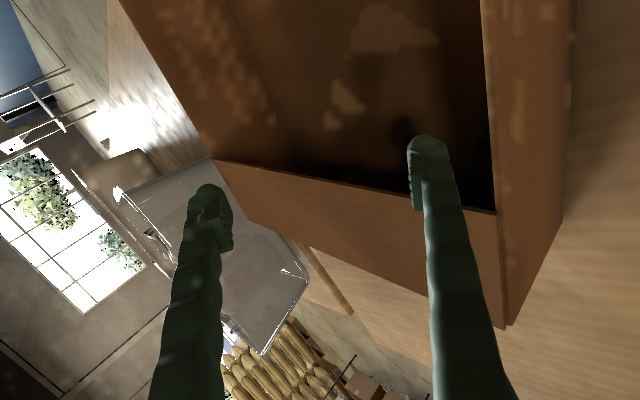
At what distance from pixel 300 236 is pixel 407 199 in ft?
0.52

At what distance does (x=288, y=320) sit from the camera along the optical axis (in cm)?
569.6

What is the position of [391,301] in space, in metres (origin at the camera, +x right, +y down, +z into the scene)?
(0.114, 0.162, 0.509)

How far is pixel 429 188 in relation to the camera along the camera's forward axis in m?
0.12

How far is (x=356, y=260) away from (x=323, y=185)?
0.250 ft

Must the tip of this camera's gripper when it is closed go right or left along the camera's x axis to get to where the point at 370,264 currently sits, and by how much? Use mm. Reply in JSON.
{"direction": "right", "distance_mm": 42}

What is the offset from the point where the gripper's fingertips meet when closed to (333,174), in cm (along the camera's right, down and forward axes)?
(1.8, -2.0, 21.7)

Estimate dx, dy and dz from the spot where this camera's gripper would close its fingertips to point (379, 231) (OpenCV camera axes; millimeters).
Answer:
(42, 32, 41)

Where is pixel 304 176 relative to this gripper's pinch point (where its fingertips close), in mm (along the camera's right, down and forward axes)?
(-10, -7, 66)

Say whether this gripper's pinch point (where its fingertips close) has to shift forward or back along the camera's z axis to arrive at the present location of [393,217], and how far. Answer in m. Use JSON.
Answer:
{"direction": "forward", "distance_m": 0.021}

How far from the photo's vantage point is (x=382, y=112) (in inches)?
11.00

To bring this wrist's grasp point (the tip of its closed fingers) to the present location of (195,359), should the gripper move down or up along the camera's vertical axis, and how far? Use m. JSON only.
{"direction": "down", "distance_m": 0.048}

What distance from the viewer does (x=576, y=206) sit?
0.726ft

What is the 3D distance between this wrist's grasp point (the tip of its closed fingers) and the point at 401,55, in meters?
0.13

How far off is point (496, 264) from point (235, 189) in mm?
275

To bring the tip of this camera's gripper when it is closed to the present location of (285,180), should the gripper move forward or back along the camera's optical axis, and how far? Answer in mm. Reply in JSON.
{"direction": "forward", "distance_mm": 88}

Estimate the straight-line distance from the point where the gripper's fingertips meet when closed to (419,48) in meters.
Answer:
0.13

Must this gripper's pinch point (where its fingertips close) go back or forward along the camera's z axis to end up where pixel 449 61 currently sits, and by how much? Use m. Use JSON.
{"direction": "forward", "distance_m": 0.041}

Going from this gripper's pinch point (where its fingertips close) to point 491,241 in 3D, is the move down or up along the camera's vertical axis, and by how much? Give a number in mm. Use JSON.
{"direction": "down", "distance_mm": 31}

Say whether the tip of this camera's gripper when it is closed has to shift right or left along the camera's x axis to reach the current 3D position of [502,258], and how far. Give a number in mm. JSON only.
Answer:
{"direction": "right", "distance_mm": 93}
